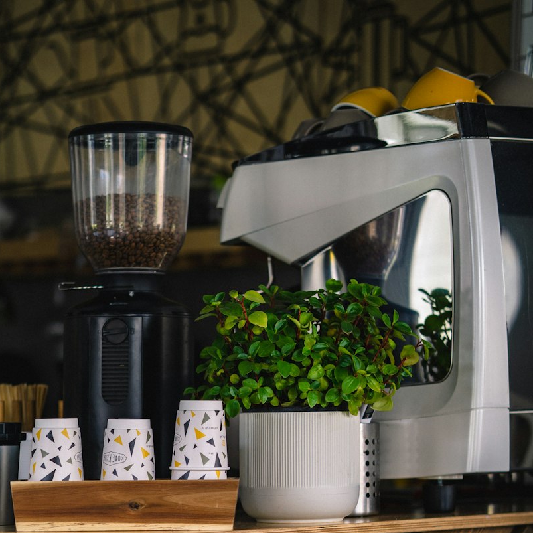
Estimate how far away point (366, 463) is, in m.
3.051
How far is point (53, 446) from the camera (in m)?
2.878
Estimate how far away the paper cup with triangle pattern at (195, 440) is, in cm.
288.9
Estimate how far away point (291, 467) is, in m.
2.909
